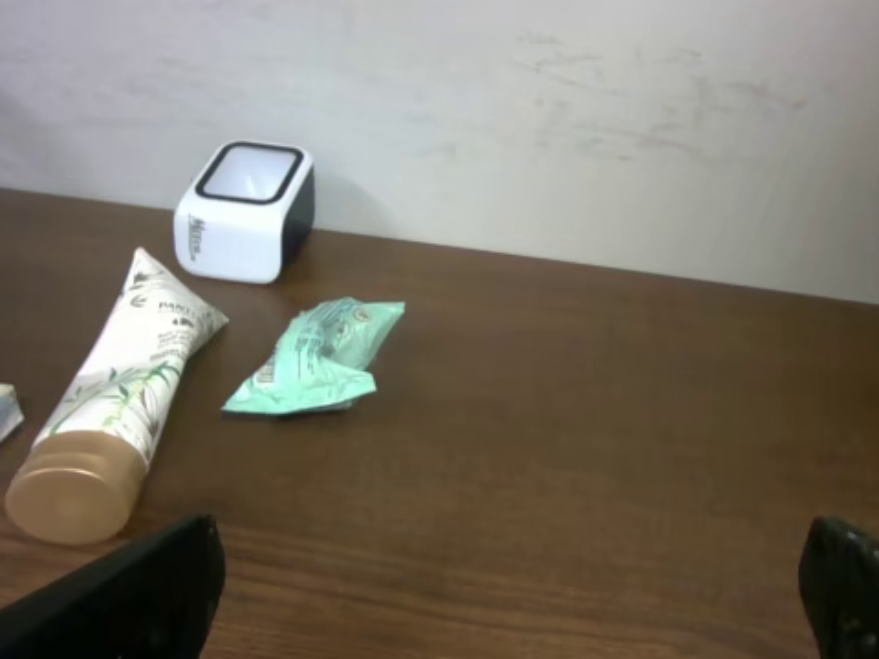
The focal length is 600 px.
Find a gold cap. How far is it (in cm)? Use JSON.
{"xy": [77, 482], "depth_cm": 26.4}
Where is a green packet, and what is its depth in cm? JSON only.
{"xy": [314, 378], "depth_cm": 35.0}
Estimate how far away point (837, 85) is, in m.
0.520
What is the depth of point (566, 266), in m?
0.616
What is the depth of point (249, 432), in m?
0.352
